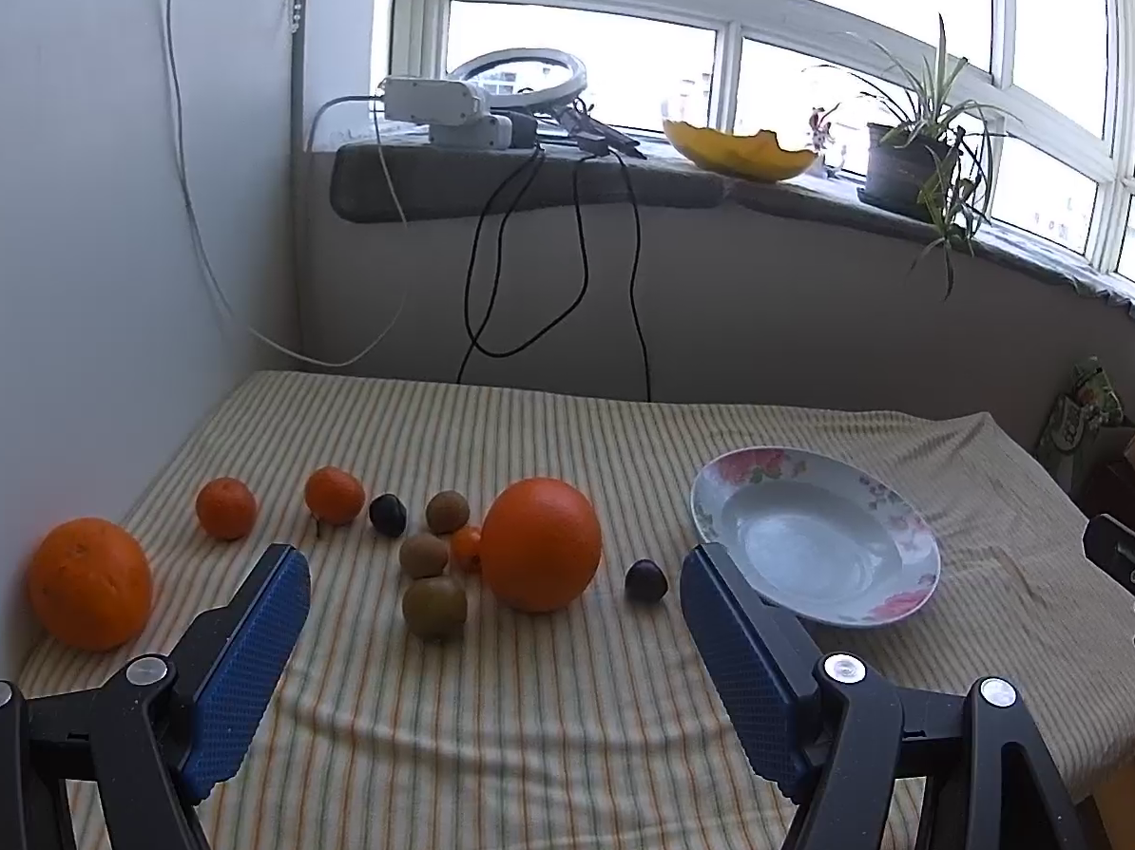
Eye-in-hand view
bigger irl: the big orange at <541, 534> or the small fruit at <223, 503>? -> the big orange
Which horizontal direction in the frame leads the striped cloth at <535, 803> to the small fruit at <223, 503>? -> left
Against the small fruit at <223, 503>, is the striped cloth at <535, 803> farther from or nearer to the camera? Reply farther or closer. -> closer
For the small fruit at <223, 503>, the stationary target, which direction must the big orange at <541, 534> be moved horizontally in the image? -> left
Which way, up or down in the image, would the striped cloth at <535, 803> have to slide to end up at the big orange at <541, 534>? -> up
Image-space vertical direction needed to move the small fruit at <223, 503> onto the striped cloth at <535, 803>: up or down? -> down
